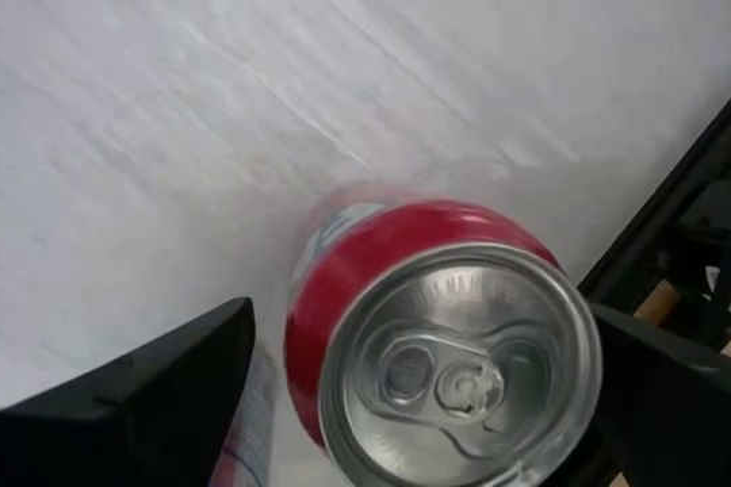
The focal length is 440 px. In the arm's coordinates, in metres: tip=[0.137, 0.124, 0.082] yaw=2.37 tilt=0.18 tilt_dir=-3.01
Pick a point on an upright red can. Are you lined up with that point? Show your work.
Upright red can: at (448, 344)
Where the gripper would land: (414, 316)
Offset right in the image ≈ 0.001 m
Offset up in the image ≈ 0.004 m
Image right, in the arm's axes = (cos(yaw), sin(yaw)) = (cos(2.37), sin(2.37)) = (-0.717, 0.697)
Image up, in the arm's axes = (-sin(yaw), cos(yaw)) = (-0.697, -0.717)
Move = offset right × image right + offset up × image up = 0.001 × (-0.717, 0.697) + 0.004 × (-0.697, -0.717) = (-0.004, -0.002) m
Goal = tip + move = (0.137, 0.124) + (-0.004, -0.002) = (0.133, 0.122) m
Distance to move = √((-0.004)² + (-0.002)²) = 0.004 m
Lined up (within 0.02 m)? 0.004 < 0.02, so yes
